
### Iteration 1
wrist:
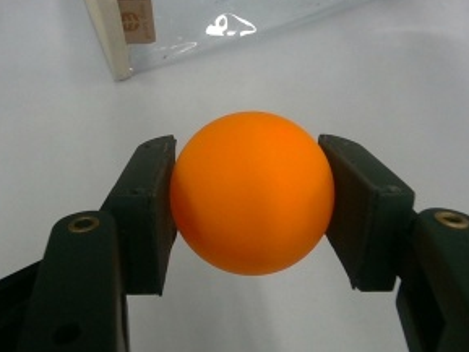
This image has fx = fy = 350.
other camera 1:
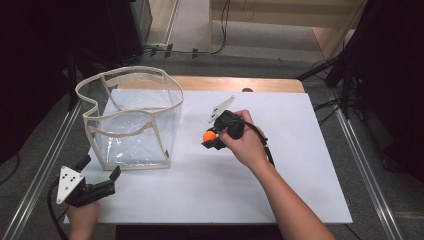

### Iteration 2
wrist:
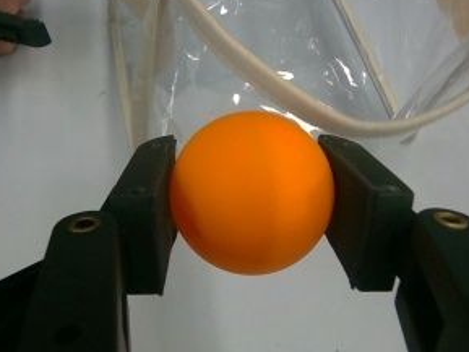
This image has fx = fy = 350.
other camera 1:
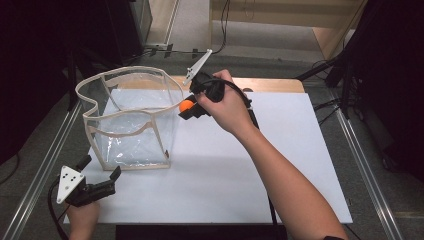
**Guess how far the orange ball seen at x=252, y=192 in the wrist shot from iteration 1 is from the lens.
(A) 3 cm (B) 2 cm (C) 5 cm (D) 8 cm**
D

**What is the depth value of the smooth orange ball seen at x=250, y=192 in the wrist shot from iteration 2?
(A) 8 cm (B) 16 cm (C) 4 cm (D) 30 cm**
A


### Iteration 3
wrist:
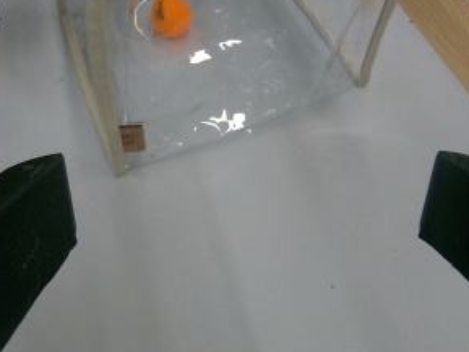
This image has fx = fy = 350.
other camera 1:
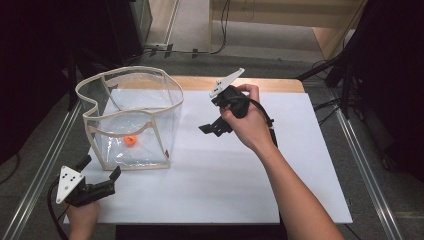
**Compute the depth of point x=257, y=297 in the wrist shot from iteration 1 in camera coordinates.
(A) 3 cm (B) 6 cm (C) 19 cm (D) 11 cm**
C

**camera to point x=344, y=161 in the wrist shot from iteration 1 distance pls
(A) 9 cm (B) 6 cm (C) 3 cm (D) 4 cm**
A

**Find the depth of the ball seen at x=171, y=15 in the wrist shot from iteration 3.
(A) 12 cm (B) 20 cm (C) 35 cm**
C

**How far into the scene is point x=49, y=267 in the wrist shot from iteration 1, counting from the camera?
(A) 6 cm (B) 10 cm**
A

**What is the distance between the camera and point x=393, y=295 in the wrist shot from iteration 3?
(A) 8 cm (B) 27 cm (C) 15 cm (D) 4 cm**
B

